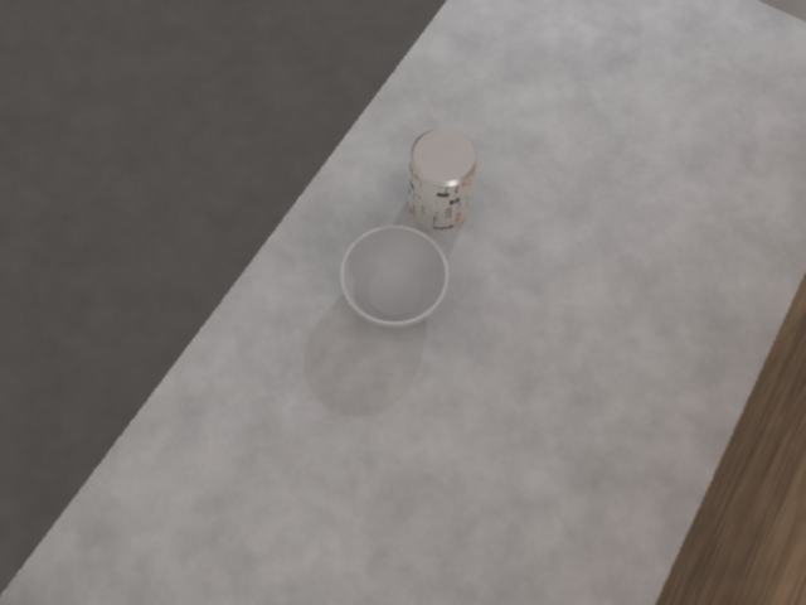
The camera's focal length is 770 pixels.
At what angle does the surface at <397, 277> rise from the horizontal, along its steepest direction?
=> 0 degrees
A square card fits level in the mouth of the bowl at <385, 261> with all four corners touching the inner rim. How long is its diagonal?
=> 11.1 centimeters
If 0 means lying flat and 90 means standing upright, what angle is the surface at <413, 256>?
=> 50 degrees
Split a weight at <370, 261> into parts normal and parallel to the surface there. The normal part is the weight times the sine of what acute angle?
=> 42 degrees
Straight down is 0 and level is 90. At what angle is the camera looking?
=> 21 degrees
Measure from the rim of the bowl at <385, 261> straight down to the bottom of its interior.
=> 4.7 centimeters
